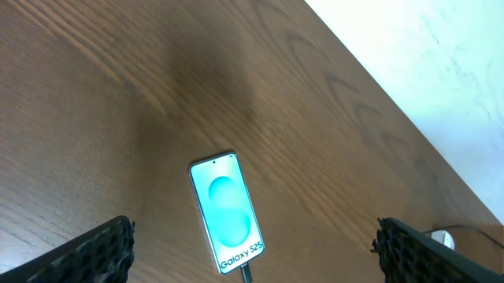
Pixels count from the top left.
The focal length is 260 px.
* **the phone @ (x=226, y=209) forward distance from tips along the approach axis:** 19.1 cm
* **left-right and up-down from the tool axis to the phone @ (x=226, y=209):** Left: 3.6 cm, down: 15.5 cm
